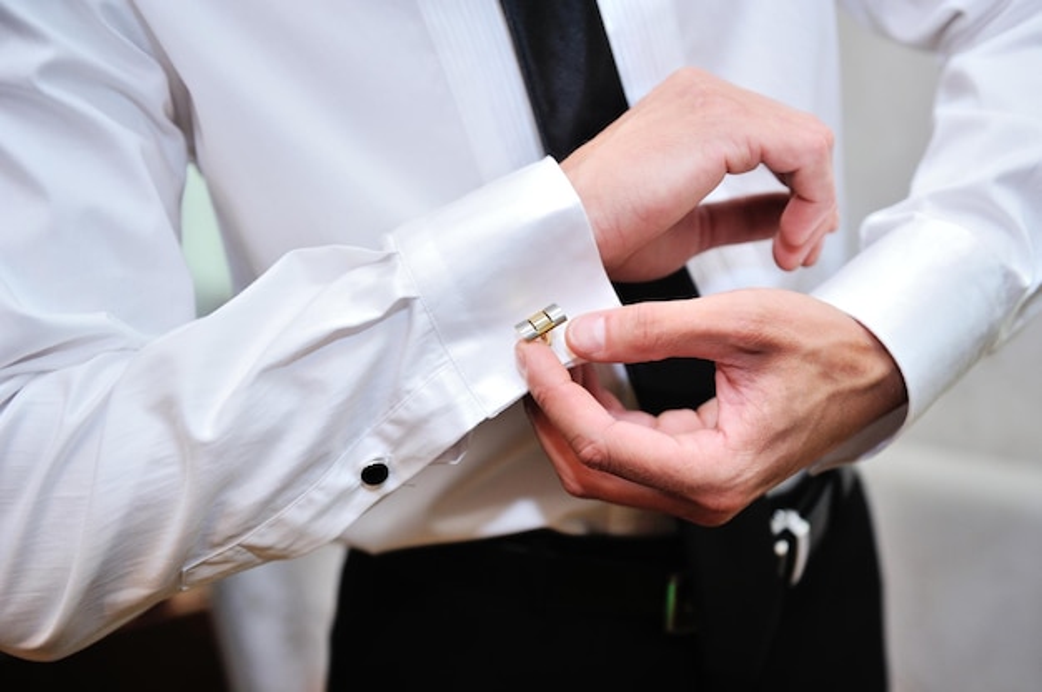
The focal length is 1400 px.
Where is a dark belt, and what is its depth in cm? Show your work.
Position in the image: (608, 561)
Edge pixels: (378, 576), (823, 531)
Size in the image = √((823 − 378)² + (576 − 531)²) = 447 px
True size ≈ 23.0 cm
Distance = focal length × true size / size in the image = 1400 × 23.0 / 447 = 72.0 cm
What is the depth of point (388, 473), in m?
0.609
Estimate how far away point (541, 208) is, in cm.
58.4
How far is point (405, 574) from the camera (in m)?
0.746
